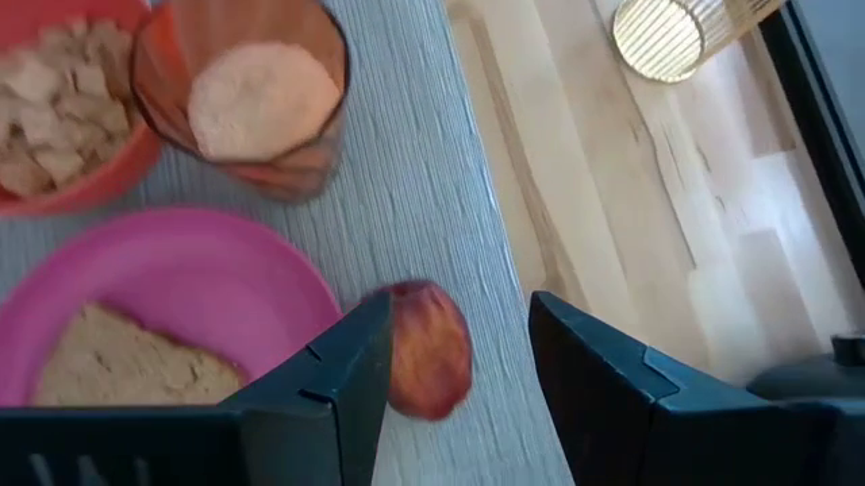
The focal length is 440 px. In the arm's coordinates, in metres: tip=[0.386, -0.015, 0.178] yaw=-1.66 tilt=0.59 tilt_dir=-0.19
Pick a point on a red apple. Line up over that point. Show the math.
Red apple: at (431, 347)
Going straight down, the gripper lands at: (434, 335)
Error right in the image ≈ 0.000 m
Error up in the image ≈ -0.006 m
Image right, in the arm's axes = (cos(yaw), sin(yaw)) = (cos(-1.66), sin(-1.66)) = (-0.089, -0.996)
Image up, in the arm's axes = (-sin(yaw), cos(yaw)) = (0.996, -0.089)
Move = error right * image right + error up * image up = 0.000 * (-0.089, -0.996) + (-0.006) * (0.996, -0.089) = (-0.006, 0.001) m
Target = tip + move = (0.386, -0.015) + (-0.006, 0.001) = (0.380, -0.014) m
Length of the move = sqrt((-0.006)^2 + 0.001^2) = 0.006 m
Lined up to begin with (within 0.02 m)? 0.006 < 0.02, so yes
